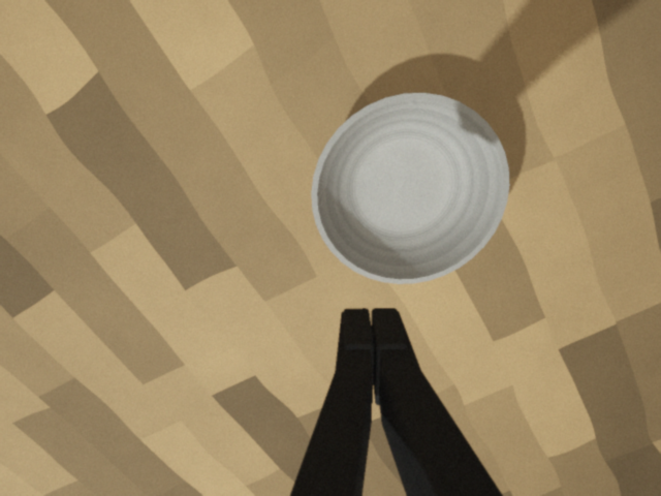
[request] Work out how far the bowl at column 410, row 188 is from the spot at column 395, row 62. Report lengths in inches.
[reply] roughly 2.6 inches
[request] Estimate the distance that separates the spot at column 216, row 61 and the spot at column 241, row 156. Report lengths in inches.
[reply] roughly 1.9 inches
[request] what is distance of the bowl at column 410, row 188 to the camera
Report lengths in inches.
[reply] roughly 9.1 inches
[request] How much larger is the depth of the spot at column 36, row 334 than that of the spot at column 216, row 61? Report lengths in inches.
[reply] roughly 2.7 inches
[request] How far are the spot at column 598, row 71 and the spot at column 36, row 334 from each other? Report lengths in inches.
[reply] roughly 14.6 inches
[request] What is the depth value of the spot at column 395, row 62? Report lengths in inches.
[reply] roughly 8.2 inches
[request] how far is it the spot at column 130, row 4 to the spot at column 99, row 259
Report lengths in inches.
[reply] roughly 5.6 inches
